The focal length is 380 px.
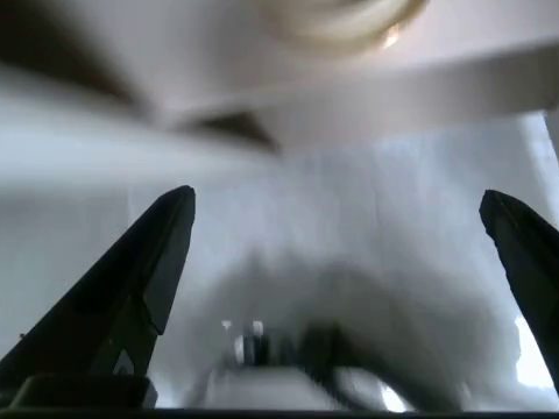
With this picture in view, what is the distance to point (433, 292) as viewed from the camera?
691mm

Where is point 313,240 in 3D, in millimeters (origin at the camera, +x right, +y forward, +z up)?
(71, 774, -63)

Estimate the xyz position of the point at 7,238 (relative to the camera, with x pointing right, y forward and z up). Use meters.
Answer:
(-0.471, 0.698, -0.050)

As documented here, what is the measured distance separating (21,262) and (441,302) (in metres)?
0.77

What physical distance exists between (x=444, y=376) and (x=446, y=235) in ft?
0.89

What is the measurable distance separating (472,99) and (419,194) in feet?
0.66

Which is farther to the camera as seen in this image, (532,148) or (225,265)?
(225,265)

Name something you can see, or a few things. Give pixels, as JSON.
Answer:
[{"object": "bowl", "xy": [338, 18]}]

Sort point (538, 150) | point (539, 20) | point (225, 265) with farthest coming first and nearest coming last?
point (225, 265), point (538, 150), point (539, 20)

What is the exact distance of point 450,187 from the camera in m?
0.67

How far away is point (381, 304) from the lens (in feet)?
2.39

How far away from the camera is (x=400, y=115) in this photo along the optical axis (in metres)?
0.59

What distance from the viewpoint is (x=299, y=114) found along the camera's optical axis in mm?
651

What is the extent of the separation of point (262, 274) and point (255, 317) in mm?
98

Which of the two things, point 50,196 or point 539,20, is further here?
point 50,196

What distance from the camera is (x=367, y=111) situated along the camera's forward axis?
2.025 ft

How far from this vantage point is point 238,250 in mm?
839

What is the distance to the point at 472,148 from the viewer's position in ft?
2.14
